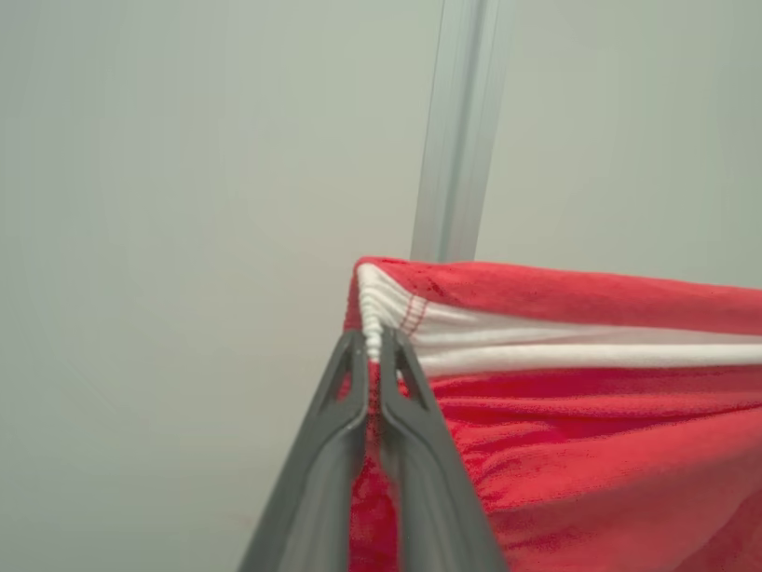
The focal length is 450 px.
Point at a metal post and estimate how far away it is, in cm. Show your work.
Position in the image: (455, 129)
Edge pixels: (427, 124), (496, 133)
Apparent size = √((496 − 427)² + (133 − 124)²) = 70 px
Real size ≈ 6.9 cm
Depth = focal length × real size ÷ apparent size = 450 × 6.9 ÷ 70 = 44.4 cm
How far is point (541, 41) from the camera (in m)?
0.421
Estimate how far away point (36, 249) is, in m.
0.359
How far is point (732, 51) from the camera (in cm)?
47.0
